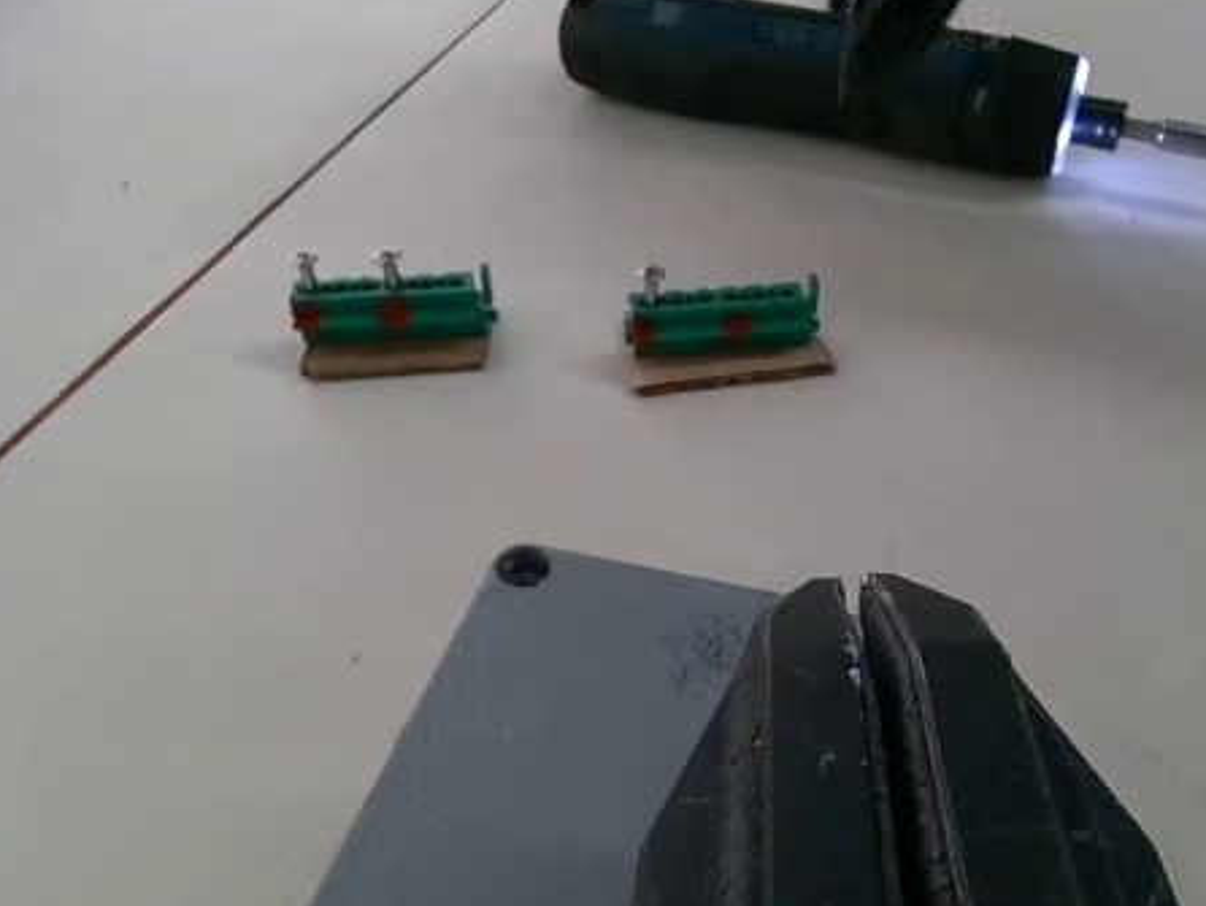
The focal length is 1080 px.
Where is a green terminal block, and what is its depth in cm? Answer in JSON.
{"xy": [761, 317], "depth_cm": 26.5}
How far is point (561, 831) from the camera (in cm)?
12.4
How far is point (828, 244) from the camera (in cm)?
30.9
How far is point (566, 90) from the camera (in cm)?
37.1
